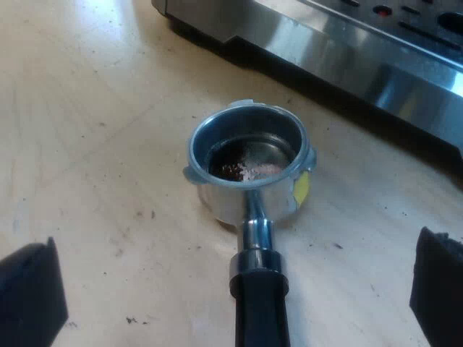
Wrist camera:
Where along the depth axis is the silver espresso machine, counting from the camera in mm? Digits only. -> 231
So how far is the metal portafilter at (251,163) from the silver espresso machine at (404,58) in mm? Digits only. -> 96
